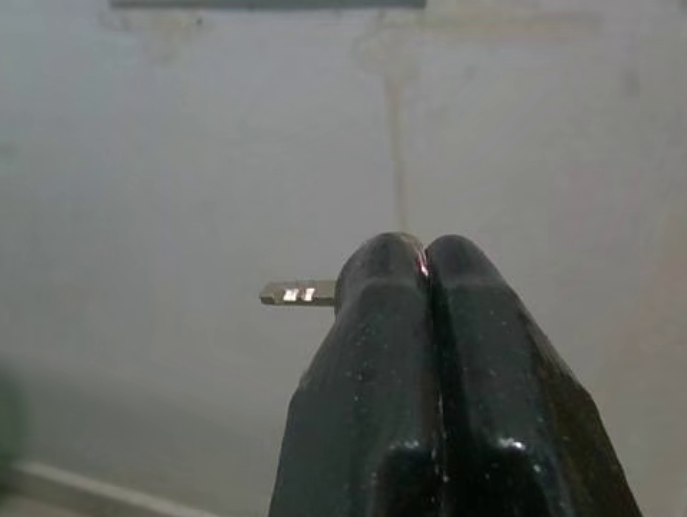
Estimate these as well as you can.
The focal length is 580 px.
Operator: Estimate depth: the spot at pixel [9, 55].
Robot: 0.573m
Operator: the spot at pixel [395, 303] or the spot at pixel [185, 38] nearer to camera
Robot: The spot at pixel [395, 303]
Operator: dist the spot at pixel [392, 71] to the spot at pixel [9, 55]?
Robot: 0.399m
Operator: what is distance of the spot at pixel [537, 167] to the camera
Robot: 0.439m
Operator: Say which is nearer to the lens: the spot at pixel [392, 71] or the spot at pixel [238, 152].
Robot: The spot at pixel [392, 71]
